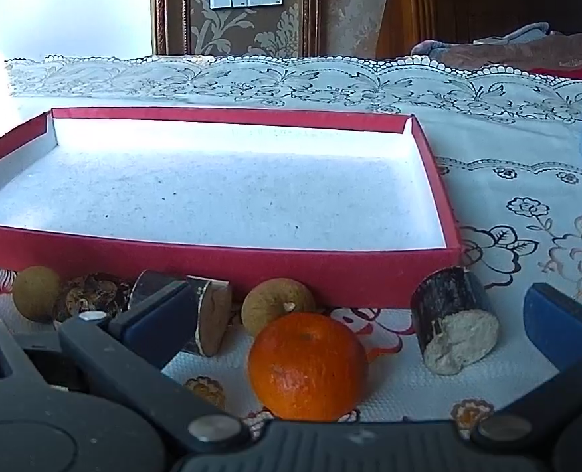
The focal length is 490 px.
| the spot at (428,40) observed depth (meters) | 1.168 |
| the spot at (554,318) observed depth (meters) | 0.104 |
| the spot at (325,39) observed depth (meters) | 1.181 |
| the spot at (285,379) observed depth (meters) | 0.163 |
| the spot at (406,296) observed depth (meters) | 0.220 |
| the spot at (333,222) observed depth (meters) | 0.292 |
